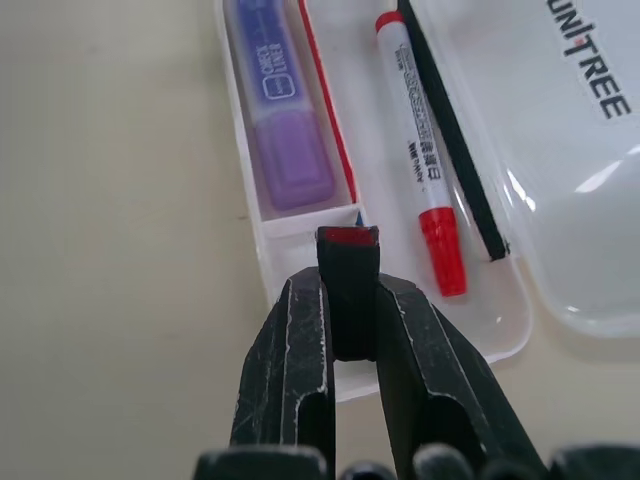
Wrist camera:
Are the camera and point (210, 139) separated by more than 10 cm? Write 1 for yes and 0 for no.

1

